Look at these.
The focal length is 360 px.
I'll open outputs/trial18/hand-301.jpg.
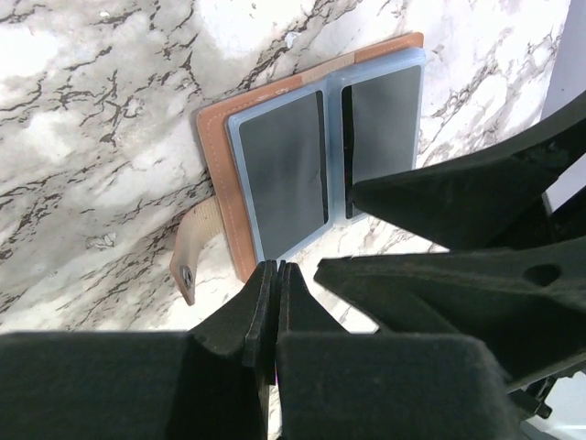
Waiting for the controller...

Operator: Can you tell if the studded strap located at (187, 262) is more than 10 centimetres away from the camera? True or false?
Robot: true
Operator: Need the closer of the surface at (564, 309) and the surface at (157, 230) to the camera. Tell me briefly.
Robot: The surface at (564, 309) is in front.
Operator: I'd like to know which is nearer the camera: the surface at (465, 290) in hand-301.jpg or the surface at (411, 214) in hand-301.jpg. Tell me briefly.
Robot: Should be the surface at (465, 290) in hand-301.jpg.
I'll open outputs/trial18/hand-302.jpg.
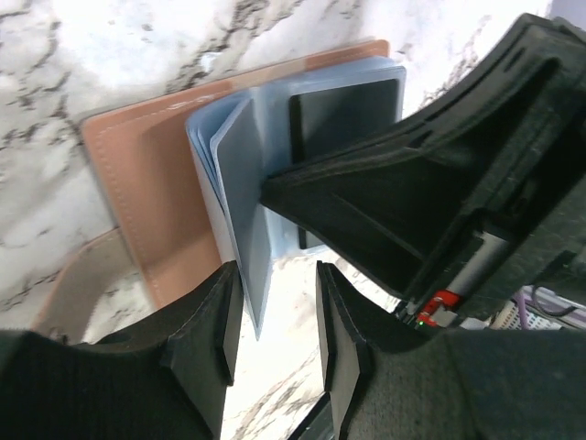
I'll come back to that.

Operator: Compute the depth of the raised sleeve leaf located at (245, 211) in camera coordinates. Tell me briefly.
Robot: 14.6 centimetres, roughly.
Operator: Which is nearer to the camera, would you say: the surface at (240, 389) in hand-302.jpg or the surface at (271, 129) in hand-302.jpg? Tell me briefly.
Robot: The surface at (271, 129) in hand-302.jpg is nearer.
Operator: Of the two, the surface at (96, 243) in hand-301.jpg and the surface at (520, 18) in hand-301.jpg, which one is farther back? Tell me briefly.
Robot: The surface at (520, 18) in hand-301.jpg, by depth.
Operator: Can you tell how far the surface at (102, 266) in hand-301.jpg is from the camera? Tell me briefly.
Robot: I'd estimate 15.1 centimetres.
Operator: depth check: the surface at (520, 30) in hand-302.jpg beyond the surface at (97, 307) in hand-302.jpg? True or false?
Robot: false
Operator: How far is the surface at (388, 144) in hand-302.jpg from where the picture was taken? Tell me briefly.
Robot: The surface at (388, 144) in hand-302.jpg sits about 13.2 centimetres away.
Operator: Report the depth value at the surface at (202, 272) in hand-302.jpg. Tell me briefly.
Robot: The depth is 17.5 centimetres.
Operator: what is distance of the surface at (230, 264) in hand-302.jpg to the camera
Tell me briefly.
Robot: It's roughly 13.5 centimetres from the lens.
